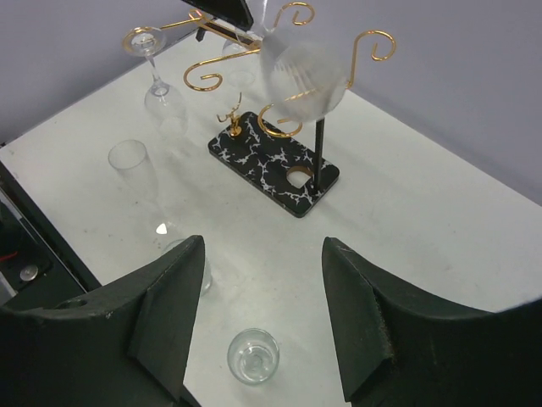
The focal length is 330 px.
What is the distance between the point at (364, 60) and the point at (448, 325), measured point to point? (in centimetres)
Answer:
approximately 81.4 centimetres
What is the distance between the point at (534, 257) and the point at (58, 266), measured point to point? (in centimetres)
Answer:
approximately 87.4 centimetres
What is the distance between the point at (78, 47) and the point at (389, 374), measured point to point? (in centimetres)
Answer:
approximately 95.0 centimetres
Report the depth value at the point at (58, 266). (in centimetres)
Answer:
approximately 60.0 centimetres
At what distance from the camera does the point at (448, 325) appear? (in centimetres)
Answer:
approximately 4.7 centimetres
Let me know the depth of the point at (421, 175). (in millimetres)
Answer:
approximately 699 millimetres
